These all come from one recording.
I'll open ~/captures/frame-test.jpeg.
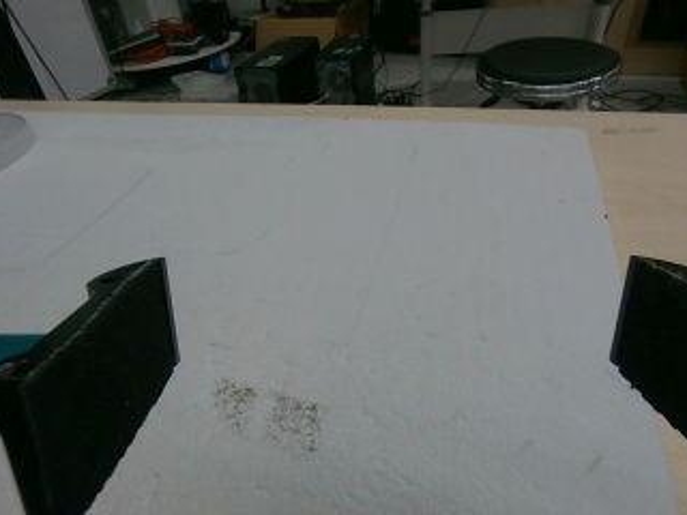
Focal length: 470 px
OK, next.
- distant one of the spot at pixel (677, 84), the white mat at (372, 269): spot at pixel (677, 84)
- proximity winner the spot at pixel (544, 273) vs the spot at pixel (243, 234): spot at pixel (544, 273)
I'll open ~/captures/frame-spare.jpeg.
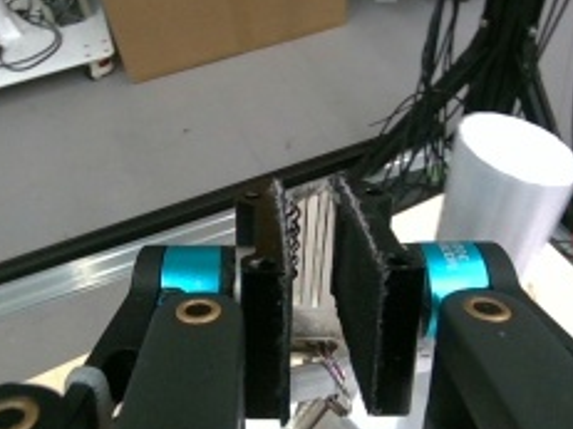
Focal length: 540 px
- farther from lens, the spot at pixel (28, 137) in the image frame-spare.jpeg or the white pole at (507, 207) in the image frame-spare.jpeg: spot at pixel (28, 137) in the image frame-spare.jpeg
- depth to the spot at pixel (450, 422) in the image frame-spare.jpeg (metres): 0.072
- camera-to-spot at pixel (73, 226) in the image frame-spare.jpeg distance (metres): 1.313
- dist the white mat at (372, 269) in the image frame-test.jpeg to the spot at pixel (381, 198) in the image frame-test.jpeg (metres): 0.072
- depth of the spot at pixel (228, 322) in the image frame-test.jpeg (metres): 0.231
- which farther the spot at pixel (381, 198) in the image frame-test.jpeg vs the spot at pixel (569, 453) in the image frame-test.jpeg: spot at pixel (381, 198) in the image frame-test.jpeg
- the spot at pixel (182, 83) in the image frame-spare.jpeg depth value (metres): 1.672
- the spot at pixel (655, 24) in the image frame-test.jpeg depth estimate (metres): 2.117
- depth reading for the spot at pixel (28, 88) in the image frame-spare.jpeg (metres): 1.728
